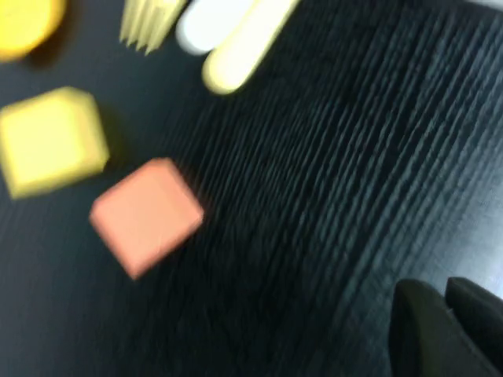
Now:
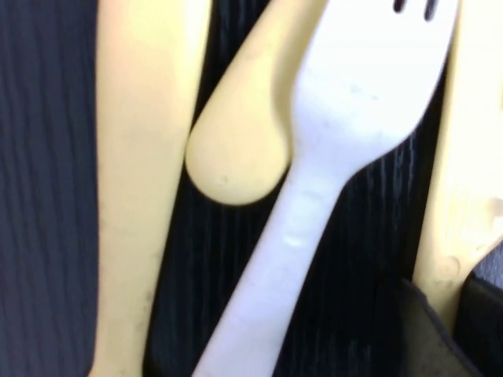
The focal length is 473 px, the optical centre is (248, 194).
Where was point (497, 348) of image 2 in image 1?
on the gripper
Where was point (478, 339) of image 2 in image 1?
on the gripper
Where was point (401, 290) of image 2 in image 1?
on the gripper
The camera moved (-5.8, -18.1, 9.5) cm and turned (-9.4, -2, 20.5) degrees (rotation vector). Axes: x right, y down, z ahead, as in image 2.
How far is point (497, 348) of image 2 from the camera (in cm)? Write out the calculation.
In image 1: it moves with the camera, so can't triangulate
Depth ≈ 9.4 cm
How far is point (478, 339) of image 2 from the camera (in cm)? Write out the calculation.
In image 1: it moves with the camera, so can't triangulate
Depth ≈ 10.1 cm
